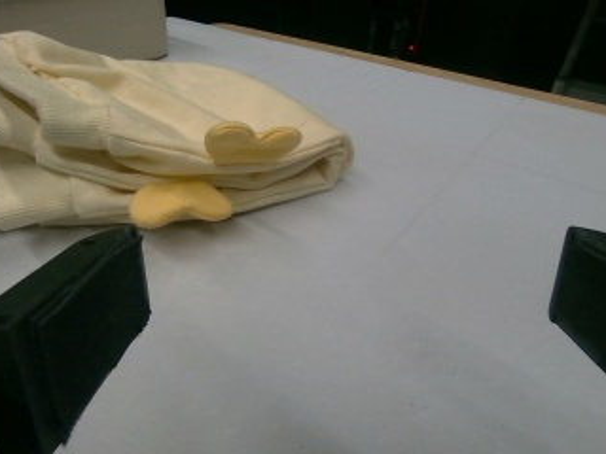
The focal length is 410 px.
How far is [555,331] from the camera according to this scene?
167 millimetres

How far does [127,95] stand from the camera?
235 mm

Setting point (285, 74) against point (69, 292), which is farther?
point (285, 74)

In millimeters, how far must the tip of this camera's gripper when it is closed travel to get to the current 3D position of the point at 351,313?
67

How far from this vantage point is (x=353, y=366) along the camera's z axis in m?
0.152

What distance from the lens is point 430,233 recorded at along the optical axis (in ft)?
0.712

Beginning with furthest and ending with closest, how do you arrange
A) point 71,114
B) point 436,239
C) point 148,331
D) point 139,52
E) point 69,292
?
point 139,52
point 436,239
point 71,114
point 148,331
point 69,292

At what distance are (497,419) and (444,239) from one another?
3.81 inches

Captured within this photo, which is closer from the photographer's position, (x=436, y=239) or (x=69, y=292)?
(x=69, y=292)

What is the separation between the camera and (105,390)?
0.142 m

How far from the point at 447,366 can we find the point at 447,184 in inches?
5.36

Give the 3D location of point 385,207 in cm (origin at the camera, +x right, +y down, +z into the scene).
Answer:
(4.7, -1.1, 23.5)

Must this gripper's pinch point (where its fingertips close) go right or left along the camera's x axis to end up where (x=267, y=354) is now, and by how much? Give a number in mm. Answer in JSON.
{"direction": "left", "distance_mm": 25}

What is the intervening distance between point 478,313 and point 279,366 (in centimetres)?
8.8

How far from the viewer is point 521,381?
0.148 m

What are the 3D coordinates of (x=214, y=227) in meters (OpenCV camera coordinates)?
(-0.045, 0.000, 0.215)

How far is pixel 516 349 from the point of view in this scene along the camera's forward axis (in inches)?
6.29

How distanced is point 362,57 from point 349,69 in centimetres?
10.9

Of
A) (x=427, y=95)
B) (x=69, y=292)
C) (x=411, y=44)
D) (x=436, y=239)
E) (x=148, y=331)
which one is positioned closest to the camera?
(x=69, y=292)

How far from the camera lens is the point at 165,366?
0.491ft

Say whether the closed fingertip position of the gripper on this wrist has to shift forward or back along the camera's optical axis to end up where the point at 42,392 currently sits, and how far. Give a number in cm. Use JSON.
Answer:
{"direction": "back", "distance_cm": 5.3}

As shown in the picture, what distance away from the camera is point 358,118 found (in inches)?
13.17

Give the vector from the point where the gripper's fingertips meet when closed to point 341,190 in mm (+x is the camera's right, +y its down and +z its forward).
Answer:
(12, -29, 135)

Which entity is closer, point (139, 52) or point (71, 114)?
point (71, 114)

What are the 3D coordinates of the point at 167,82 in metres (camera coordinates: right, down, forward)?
(-0.091, -0.098, 0.278)

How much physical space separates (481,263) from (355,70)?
304mm

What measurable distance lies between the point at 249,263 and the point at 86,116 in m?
0.098
